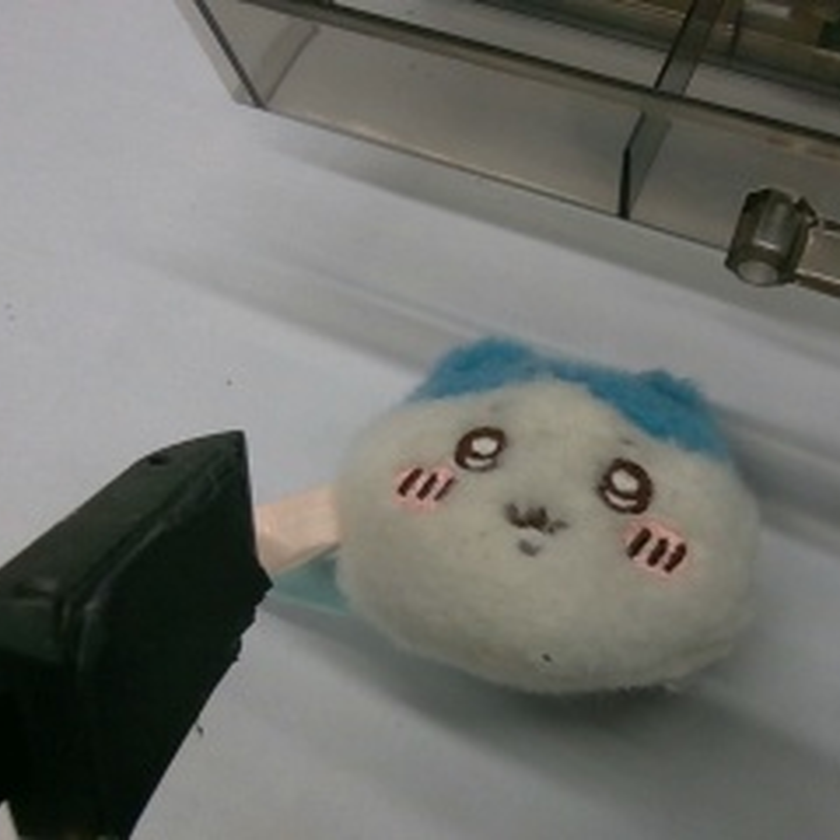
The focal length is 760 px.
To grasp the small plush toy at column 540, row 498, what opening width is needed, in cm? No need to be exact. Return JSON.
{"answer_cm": 6}
